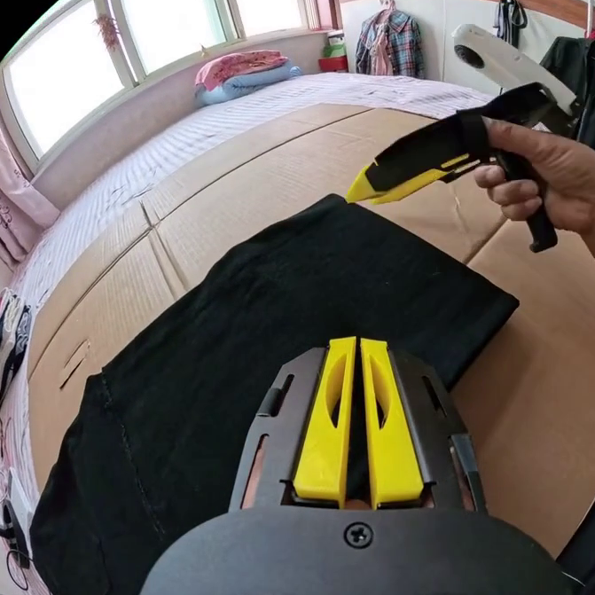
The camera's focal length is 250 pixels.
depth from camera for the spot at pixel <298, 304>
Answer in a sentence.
Along the camera's viewing axis, the spot at pixel <298, 304> is 268 millimetres out.
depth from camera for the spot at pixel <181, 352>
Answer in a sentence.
Along the camera's viewing axis, the spot at pixel <181, 352> is 293 millimetres out.
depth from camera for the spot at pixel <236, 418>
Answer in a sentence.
Along the camera's viewing axis, the spot at pixel <236, 418> is 228 millimetres out.
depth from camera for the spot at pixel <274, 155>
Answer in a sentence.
Along the camera's viewing axis, the spot at pixel <274, 155> is 615 millimetres out.
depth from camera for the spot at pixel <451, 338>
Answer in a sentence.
Along the camera's viewing axis, the spot at pixel <451, 338> is 195 millimetres out.
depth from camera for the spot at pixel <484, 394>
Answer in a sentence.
Along the camera's viewing axis, the spot at pixel <484, 394> is 184 millimetres out.
